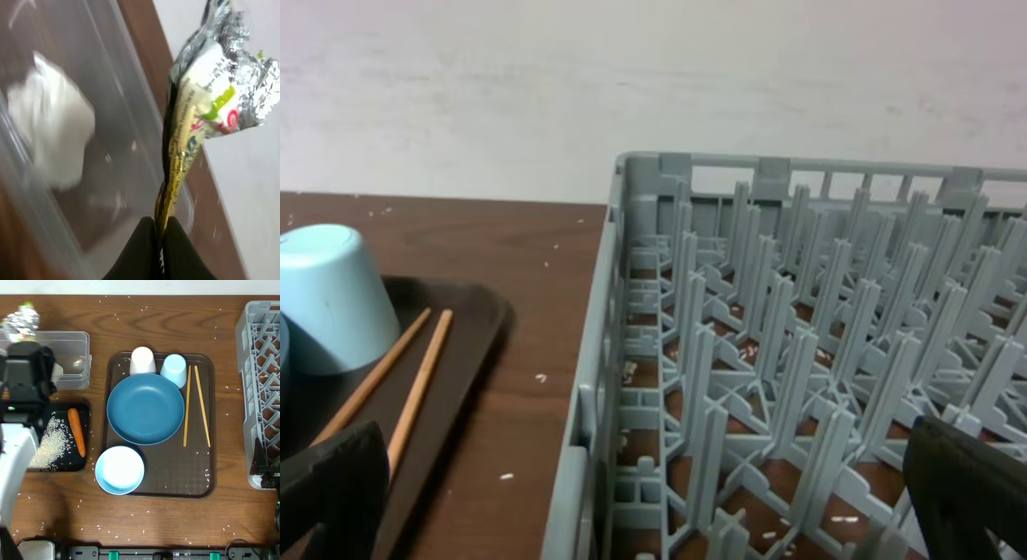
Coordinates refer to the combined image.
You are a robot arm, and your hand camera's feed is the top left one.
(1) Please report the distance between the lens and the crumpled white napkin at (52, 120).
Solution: Estimated at 0.246 meters.
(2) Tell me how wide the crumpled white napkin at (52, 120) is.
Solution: Around 0.076 meters, I'd say.
